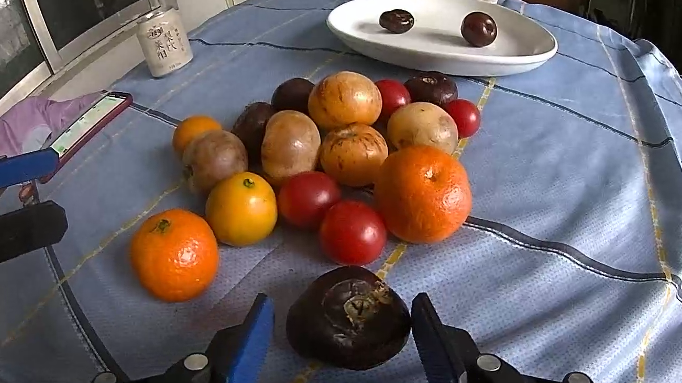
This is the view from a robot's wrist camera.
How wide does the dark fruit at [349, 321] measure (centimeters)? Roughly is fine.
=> Around 4 cm, I'd say.
